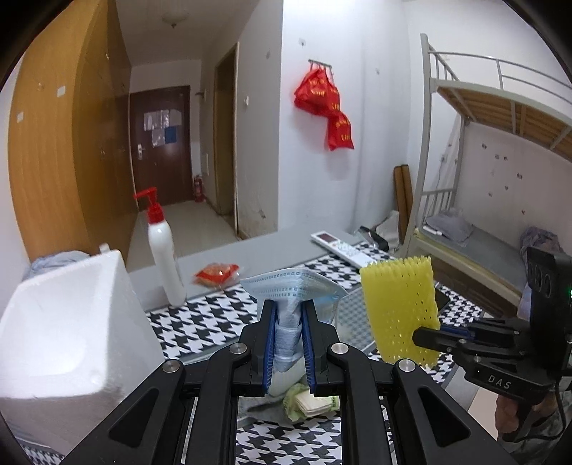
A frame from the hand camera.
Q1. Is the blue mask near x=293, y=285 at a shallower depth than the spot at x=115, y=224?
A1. Yes

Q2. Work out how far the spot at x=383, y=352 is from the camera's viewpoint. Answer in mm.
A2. Somewhere near 192 millimetres.

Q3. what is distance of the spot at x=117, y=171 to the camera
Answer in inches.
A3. Looks like 70.8 inches.

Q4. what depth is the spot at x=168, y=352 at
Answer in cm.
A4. That's 25.6 centimetres.

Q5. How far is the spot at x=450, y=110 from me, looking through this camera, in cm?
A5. Maybe 138.1 centimetres.

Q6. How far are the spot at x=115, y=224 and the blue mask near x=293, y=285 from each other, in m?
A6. ~2.205 metres

